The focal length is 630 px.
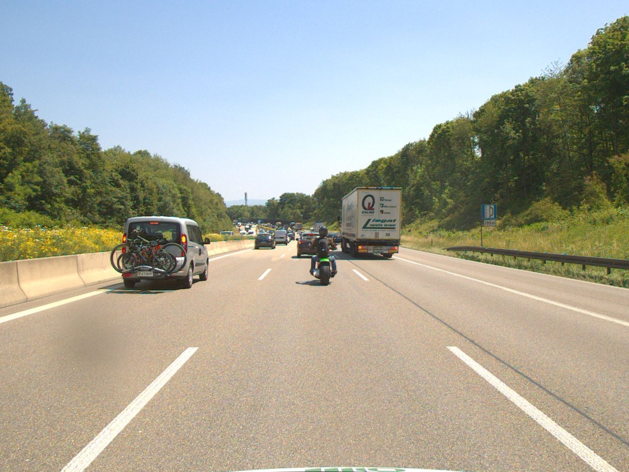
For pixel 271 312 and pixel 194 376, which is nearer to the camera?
pixel 194 376

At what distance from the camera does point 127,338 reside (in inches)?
351

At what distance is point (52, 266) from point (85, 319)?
4.95 m

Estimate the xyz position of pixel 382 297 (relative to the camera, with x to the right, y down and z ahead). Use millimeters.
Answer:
(1578, 1367, 14743)

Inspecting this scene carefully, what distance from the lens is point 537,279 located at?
841 inches

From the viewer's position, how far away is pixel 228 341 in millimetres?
8864

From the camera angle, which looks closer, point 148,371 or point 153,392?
point 153,392

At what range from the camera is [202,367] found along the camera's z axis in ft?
23.2

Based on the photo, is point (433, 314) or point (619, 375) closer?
point (619, 375)

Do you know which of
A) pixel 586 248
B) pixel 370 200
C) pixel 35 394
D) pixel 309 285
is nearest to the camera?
pixel 35 394

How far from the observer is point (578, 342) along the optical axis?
356 inches

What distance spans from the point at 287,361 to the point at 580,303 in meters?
8.78

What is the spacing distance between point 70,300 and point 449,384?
973 cm

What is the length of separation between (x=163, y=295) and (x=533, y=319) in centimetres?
831

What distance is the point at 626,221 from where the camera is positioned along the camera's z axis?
28.5 metres

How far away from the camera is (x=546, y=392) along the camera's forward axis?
604 centimetres

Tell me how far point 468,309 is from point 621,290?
7.23 metres

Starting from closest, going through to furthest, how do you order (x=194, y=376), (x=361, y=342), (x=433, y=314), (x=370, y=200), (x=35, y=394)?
(x=35, y=394) → (x=194, y=376) → (x=361, y=342) → (x=433, y=314) → (x=370, y=200)

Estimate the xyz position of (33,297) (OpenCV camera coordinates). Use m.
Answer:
(-6.01, 1.26, 13.64)

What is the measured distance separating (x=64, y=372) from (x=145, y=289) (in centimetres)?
956

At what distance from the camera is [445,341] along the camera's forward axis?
8984 mm

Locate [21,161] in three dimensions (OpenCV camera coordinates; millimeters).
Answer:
(-35234, -8532, 76718)

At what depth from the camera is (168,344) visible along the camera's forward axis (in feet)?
27.8
